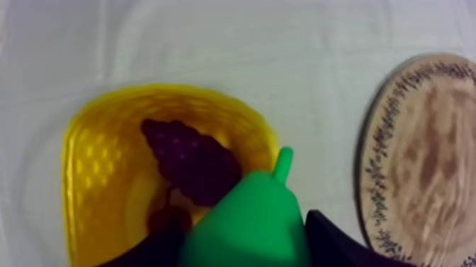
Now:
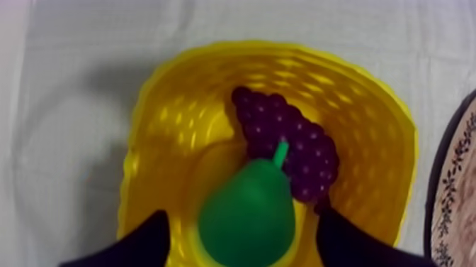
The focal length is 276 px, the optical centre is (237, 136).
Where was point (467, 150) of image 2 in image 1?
[391, 135]
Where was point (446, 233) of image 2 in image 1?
[384, 220]
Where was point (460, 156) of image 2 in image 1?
[384, 143]
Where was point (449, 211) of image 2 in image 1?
[382, 199]
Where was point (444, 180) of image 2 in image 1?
[367, 169]
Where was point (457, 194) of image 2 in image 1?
[389, 180]
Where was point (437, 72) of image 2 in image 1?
[344, 67]
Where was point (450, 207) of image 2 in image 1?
[383, 195]
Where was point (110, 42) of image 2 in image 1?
[57, 96]
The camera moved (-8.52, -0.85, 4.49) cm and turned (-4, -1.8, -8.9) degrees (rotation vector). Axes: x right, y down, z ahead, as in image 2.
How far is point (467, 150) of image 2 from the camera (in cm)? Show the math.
In image 1: (391, 135)
Lens distortion: too large to triangulate
Depth by eye ≈ 25.0 cm
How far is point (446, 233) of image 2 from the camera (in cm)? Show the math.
In image 1: (384, 220)
Lens distortion: too large to triangulate
Depth by eye ≈ 25.0 cm
